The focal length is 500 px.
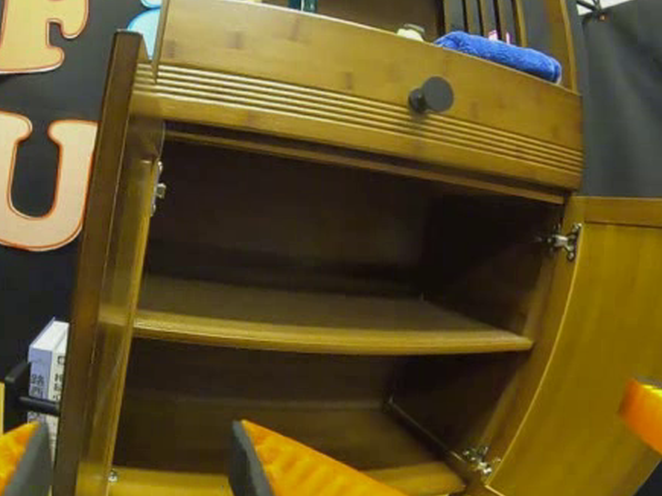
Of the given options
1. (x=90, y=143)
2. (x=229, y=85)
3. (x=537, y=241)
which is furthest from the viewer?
(x=90, y=143)

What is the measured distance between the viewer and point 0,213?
0.84 metres

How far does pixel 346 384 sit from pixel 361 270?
0.28 metres

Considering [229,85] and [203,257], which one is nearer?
[229,85]

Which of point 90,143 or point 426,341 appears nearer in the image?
point 426,341

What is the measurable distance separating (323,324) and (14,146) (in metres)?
0.76

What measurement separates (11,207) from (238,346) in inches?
27.42

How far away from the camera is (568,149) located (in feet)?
2.02

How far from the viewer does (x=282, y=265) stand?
875mm

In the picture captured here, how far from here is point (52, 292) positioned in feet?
3.03

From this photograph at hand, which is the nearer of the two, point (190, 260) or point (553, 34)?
point (553, 34)

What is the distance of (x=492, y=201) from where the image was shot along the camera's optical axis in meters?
0.81

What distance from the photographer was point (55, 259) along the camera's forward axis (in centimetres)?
91.0

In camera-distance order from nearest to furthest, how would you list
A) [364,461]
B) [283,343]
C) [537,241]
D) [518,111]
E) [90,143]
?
[283,343], [518,111], [537,241], [364,461], [90,143]

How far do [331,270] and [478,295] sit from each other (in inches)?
11.01

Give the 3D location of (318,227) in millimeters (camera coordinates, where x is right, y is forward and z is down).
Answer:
(-22, 890, -42)

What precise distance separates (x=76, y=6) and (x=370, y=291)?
927 millimetres

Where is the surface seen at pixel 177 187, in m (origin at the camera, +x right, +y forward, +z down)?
(-0.258, 0.784, -0.115)

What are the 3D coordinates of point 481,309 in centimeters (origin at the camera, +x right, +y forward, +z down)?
(26.1, 79.9, 11.9)

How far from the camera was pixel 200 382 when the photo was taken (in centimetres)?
87.8

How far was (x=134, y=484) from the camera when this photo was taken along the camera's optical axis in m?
0.57

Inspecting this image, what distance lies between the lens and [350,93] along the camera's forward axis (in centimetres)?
49.5

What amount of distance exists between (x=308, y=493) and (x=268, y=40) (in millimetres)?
468
